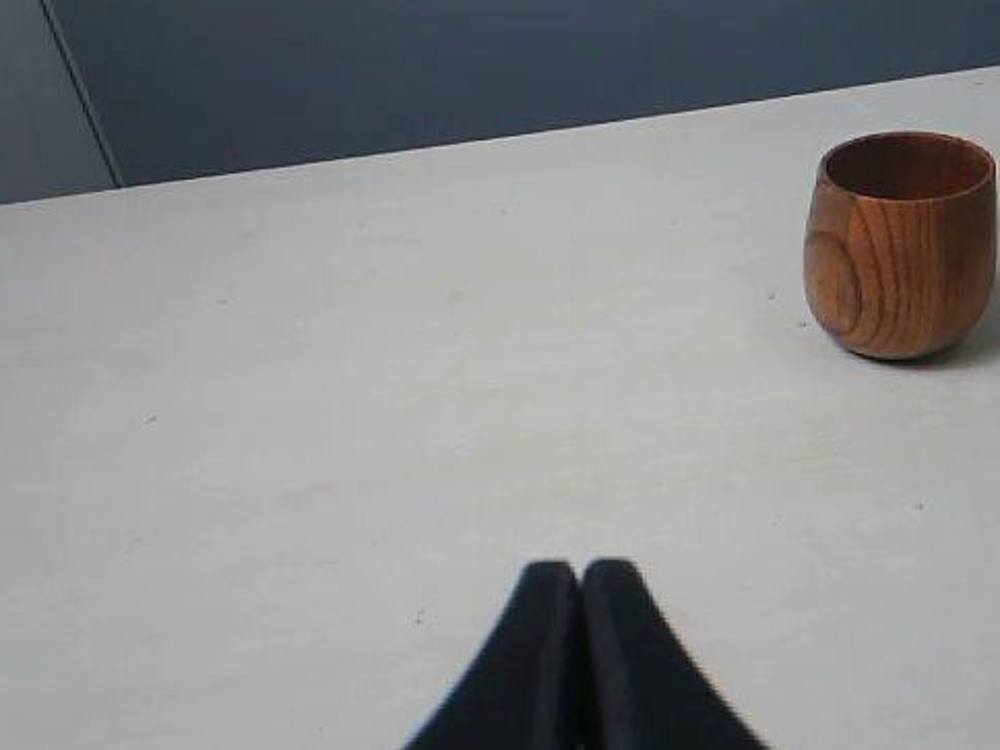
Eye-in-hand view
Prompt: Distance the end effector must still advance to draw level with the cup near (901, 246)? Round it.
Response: Roughly 0.30 meters.

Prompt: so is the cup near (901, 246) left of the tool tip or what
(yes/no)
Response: No.

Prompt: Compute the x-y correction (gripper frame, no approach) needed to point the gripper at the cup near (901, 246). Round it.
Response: Right 0.13 meters / down 0.03 meters.

